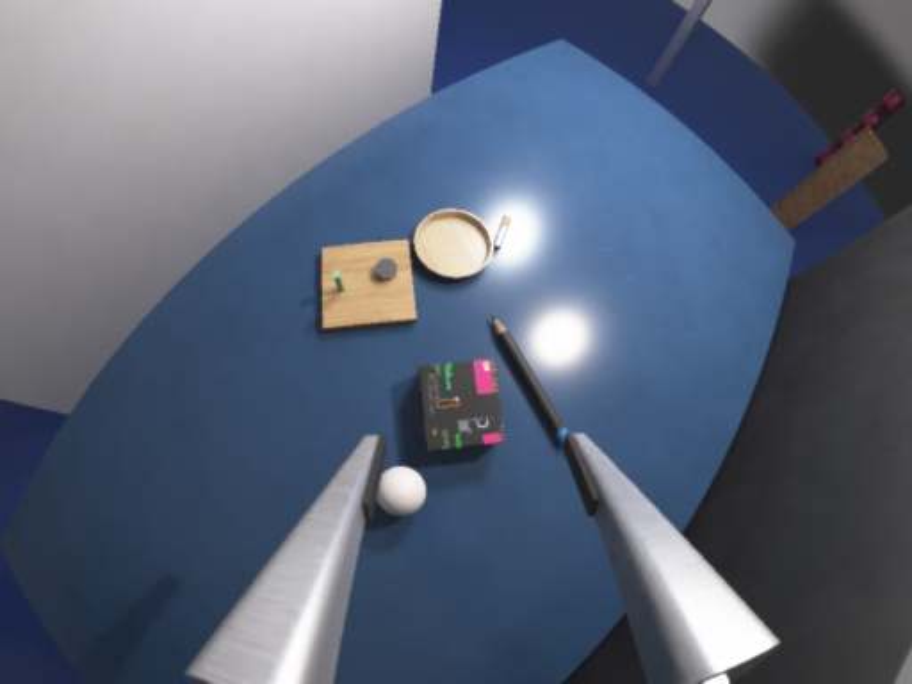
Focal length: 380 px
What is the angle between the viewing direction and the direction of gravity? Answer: Roughly 18 degrees.
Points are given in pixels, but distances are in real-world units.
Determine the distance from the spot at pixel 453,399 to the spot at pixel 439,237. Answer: Roughly 17.7 cm.
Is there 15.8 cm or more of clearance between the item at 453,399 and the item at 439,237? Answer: No.
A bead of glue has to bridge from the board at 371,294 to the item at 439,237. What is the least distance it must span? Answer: Roughly 0.6 cm.
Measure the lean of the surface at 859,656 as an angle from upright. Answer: Roughly 0 degrees.
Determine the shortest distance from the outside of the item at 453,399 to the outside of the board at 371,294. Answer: Roughly 5.0 cm.
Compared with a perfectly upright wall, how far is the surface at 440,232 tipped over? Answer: Roughly 89 degrees.
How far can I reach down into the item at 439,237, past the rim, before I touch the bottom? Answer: Roughly 1.0 cm.
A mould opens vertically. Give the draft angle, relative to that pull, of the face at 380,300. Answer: Roughly 90 degrees.
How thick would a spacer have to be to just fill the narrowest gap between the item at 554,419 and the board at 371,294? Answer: Roughly 7.4 cm.
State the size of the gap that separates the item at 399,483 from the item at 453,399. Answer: Roughly 2.0 cm.
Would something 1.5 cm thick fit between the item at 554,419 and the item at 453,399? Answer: Yes.
